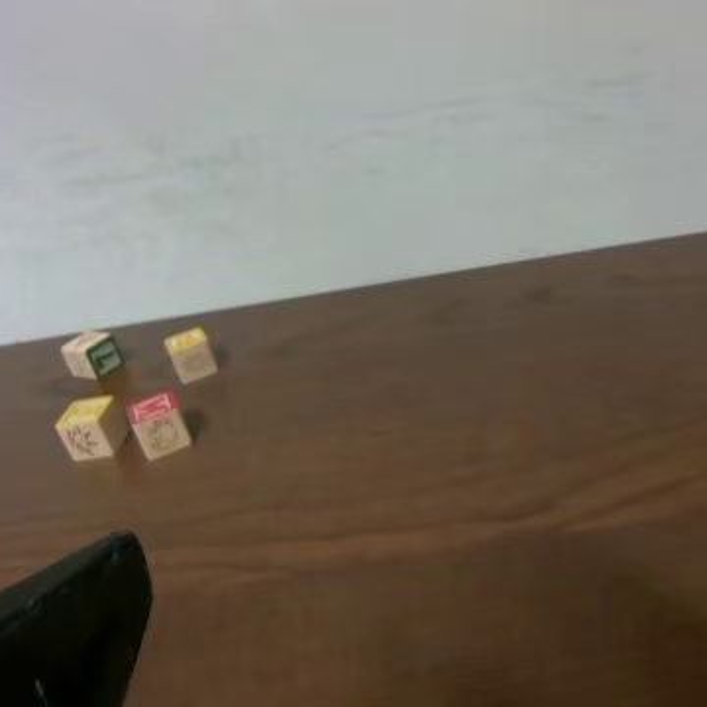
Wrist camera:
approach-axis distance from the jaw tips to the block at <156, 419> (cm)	28
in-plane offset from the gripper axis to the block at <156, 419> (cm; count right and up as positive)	(-19, -14)
